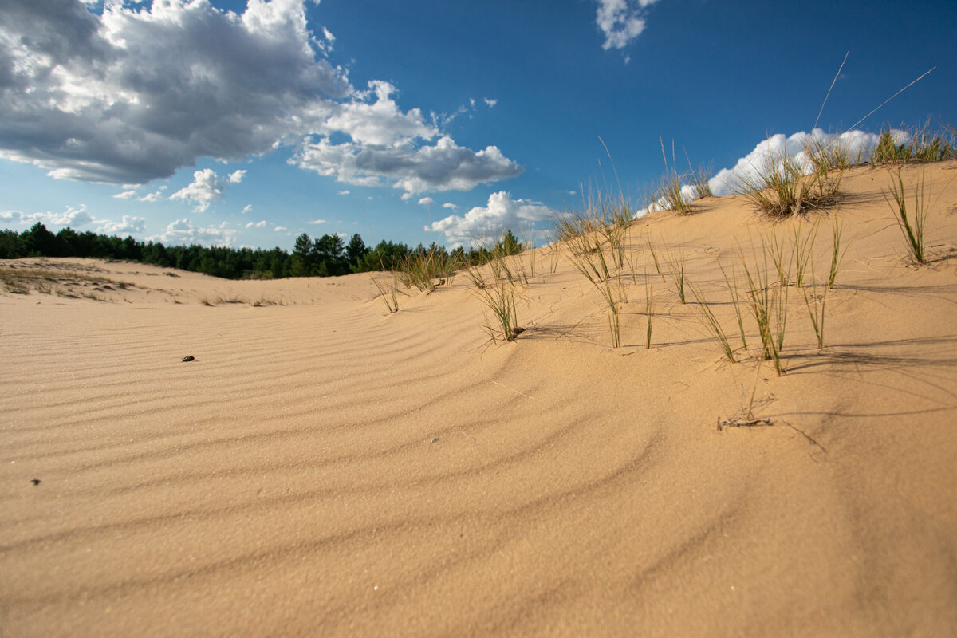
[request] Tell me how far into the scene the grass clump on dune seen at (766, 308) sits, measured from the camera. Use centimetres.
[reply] 158.3 cm
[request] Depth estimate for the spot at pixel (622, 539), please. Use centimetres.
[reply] 105.1 cm
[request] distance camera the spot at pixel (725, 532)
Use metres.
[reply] 1.036 m
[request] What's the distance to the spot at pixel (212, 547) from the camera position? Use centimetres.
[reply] 109.6 cm
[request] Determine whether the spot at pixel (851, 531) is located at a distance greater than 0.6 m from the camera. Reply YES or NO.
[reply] YES
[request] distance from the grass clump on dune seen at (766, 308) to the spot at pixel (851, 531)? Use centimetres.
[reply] 76.8 cm
